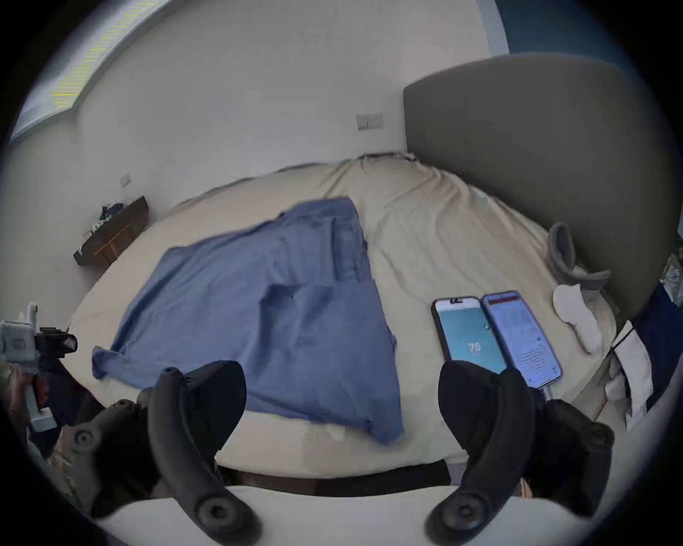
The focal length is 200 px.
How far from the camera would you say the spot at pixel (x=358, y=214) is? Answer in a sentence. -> From where the picture was taken, the spot at pixel (x=358, y=214) is about 0.521 meters away.
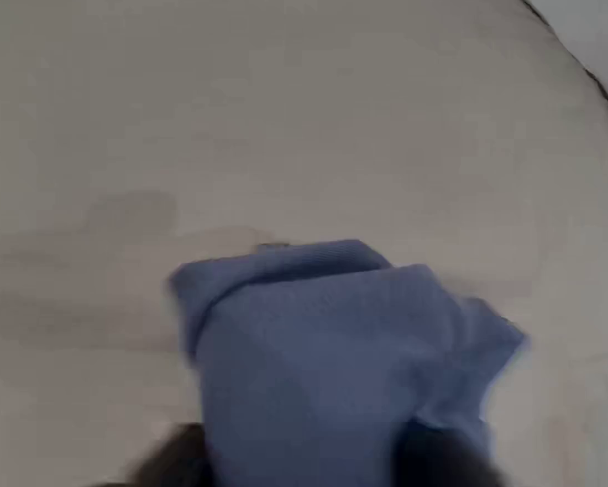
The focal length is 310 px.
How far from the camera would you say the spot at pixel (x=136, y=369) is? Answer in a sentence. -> From where the picture was taken, the spot at pixel (x=136, y=369) is about 0.145 meters away.
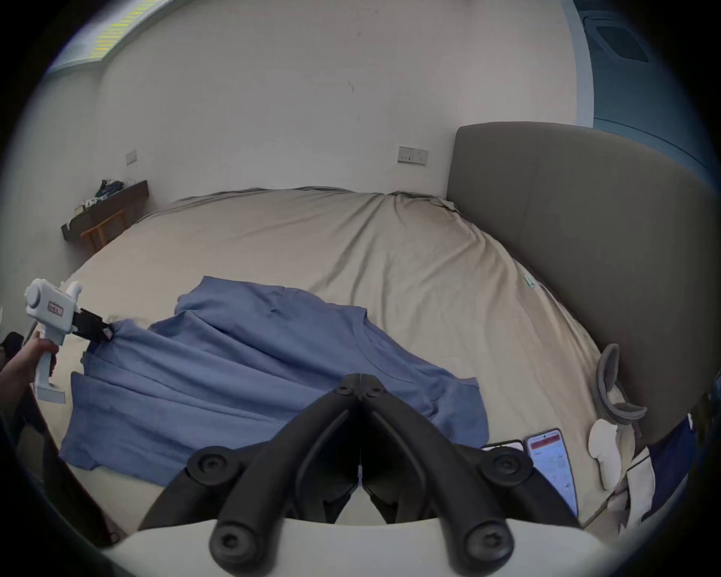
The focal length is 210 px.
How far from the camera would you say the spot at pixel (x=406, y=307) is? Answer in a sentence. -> From where the picture was taken, the spot at pixel (x=406, y=307) is about 0.389 meters away.
